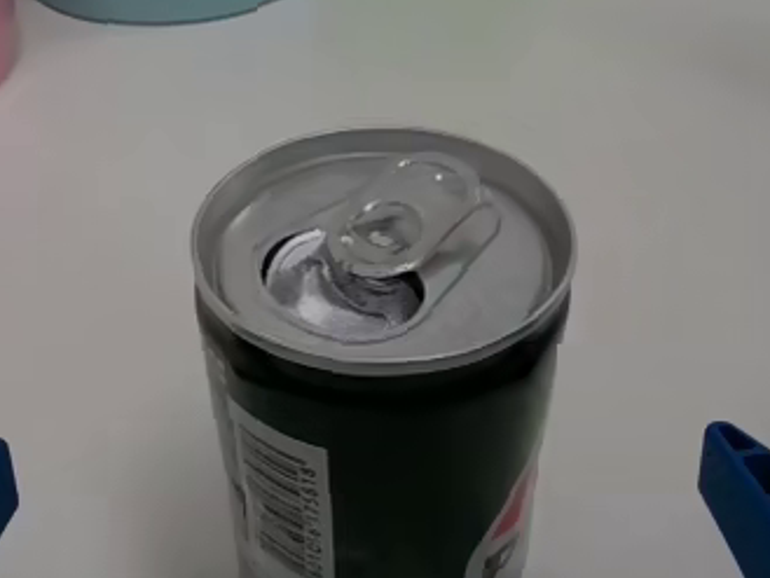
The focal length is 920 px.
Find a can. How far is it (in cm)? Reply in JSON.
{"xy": [382, 359], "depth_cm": 11.0}
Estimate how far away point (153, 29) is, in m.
0.42
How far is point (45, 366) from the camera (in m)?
0.25
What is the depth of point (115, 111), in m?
0.36
